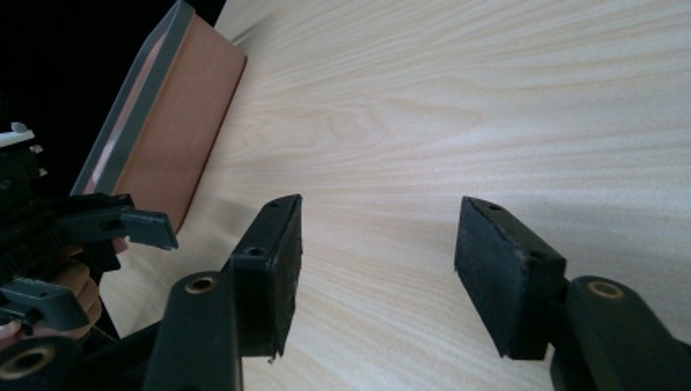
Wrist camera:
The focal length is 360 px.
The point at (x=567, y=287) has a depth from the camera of 7 cm.
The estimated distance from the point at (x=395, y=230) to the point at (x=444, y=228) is 3 cm.
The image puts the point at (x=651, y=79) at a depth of 12 cm.
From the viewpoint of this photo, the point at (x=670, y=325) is 9 cm away.
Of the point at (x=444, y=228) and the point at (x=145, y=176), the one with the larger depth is the point at (x=145, y=176).
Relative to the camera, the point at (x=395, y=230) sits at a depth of 17 cm.
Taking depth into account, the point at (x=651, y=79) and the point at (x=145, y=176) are 39 cm apart.
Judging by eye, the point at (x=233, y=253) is 7 cm from the camera.
